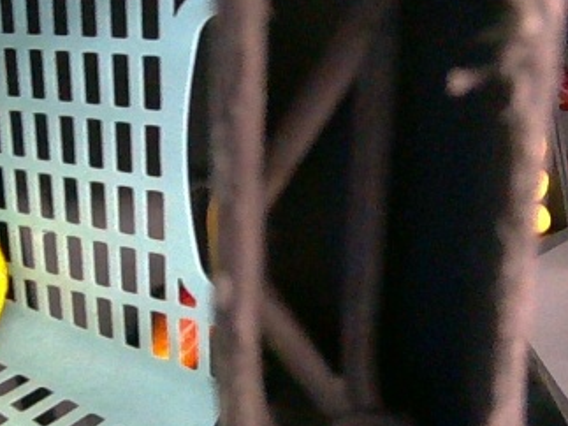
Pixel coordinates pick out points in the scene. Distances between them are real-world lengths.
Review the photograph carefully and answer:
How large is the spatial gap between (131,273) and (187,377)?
1.97 inches

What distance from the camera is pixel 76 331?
1.054ft

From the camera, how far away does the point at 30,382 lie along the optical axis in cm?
30.3

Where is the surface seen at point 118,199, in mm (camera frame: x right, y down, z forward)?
(-69, -5, 287)

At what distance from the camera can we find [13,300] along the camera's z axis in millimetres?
334

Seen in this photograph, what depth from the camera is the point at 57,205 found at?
301 mm

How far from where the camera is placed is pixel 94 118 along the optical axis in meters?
0.281

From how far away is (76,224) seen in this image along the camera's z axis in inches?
11.84

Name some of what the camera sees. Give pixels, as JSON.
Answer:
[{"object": "basket", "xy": [67, 92]}]

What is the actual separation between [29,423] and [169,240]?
0.095 meters

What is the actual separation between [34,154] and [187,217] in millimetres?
80

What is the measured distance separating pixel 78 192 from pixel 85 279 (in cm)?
4.0

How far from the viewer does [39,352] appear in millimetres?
319

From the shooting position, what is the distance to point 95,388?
0.978 feet

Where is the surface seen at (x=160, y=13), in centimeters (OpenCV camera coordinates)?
(-4.5, -7.2, 25.2)
